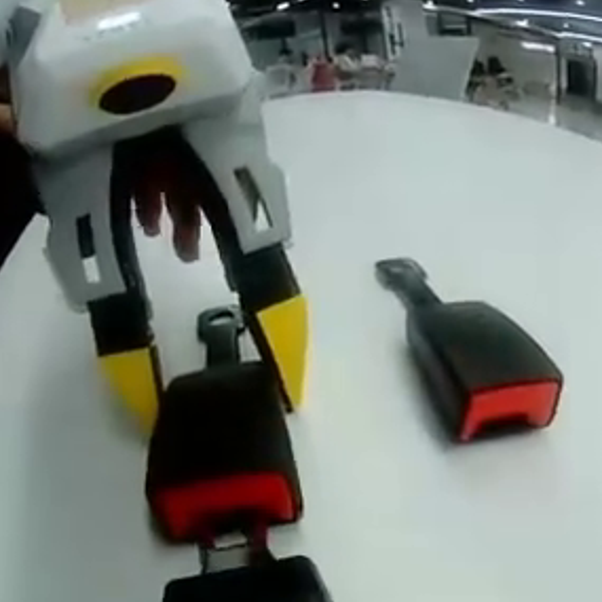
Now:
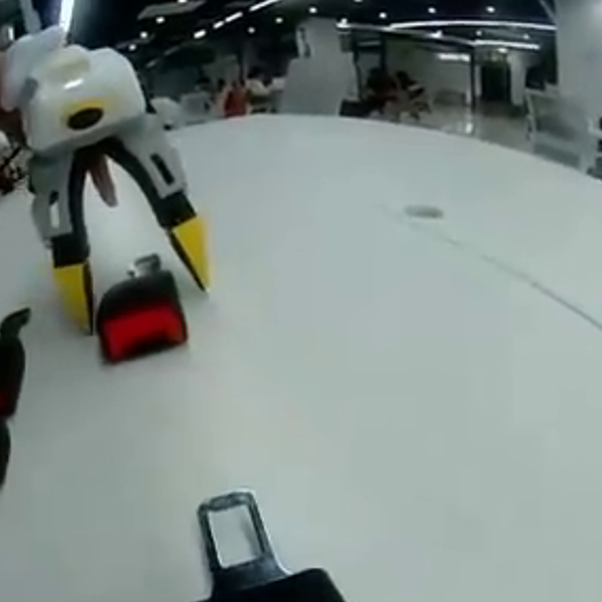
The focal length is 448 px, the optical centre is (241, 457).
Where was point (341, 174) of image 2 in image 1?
[537, 176]
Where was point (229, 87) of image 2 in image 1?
[314, 61]
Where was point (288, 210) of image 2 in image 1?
[527, 220]
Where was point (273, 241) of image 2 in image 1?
[550, 269]
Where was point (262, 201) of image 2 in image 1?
[485, 199]
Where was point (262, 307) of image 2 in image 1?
out of view
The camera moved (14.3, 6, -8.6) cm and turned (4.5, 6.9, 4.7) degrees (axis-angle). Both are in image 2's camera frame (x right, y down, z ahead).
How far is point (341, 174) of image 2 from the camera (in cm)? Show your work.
In image 1: (537, 176)
Lens distortion: too large to triangulate
Depth: about 52.4 cm
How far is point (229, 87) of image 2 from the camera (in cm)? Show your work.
In image 1: (314, 61)
Lens distortion: too large to triangulate
Depth: about 372.3 cm
